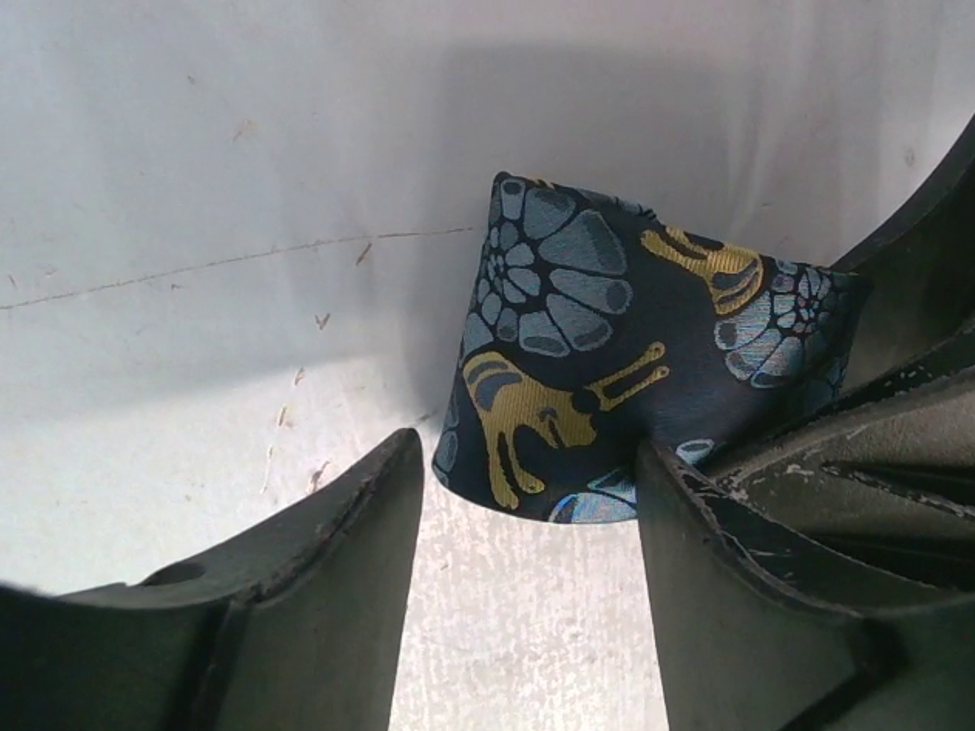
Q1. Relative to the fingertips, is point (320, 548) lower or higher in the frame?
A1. lower

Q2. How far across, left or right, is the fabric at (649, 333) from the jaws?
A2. right: 2.6cm

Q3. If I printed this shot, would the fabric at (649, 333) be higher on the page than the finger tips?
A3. yes

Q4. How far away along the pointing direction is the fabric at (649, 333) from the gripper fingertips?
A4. roughly 1.0cm

